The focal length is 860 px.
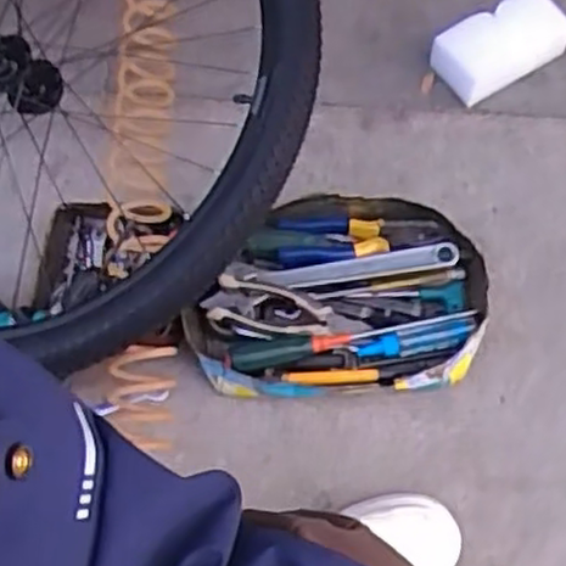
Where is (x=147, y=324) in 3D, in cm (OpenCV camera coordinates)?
(-13.3, 4.1, 86.6)

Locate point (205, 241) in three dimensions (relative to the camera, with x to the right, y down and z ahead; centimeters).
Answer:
(-7.4, -3.9, 82.9)

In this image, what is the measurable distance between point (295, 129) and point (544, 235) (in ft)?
1.163

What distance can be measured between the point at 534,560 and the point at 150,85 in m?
0.694

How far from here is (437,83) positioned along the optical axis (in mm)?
1073

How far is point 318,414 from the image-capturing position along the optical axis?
93.4 centimetres

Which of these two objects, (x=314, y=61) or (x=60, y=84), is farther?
(x=60, y=84)

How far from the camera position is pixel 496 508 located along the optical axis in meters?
0.902

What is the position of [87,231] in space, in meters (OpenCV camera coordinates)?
(-0.222, -0.058, 0.997)

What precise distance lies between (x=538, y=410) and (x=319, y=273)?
28.4 cm

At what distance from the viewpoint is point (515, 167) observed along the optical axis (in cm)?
100.8

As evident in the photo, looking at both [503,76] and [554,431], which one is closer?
[554,431]

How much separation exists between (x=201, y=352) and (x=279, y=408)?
10.3 centimetres

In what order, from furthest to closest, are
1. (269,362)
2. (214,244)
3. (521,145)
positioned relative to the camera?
(521,145) → (269,362) → (214,244)

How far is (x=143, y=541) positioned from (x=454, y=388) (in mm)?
665

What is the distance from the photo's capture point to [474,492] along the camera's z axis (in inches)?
35.85

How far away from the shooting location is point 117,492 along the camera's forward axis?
0.323 meters

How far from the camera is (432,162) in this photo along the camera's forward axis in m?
1.023

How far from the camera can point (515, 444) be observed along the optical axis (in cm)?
92.5

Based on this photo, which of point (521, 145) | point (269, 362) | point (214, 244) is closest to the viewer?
point (214, 244)

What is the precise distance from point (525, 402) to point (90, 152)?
555 mm

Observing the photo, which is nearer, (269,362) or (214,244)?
(214,244)

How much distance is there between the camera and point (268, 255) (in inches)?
37.67
